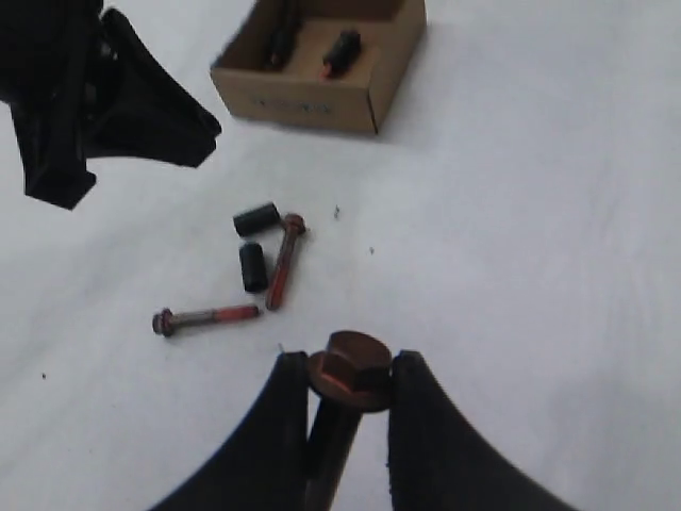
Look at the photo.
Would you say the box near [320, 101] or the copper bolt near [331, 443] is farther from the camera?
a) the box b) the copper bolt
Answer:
a)
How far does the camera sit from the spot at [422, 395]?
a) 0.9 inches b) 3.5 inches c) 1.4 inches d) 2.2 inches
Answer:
b)
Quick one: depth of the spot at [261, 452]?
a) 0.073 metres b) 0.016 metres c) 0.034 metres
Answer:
a)
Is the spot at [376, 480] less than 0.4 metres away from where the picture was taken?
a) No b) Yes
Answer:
b)
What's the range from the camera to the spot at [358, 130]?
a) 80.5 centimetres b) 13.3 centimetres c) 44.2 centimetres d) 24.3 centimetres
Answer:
c)
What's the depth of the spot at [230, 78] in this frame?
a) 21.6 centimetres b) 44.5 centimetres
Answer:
b)
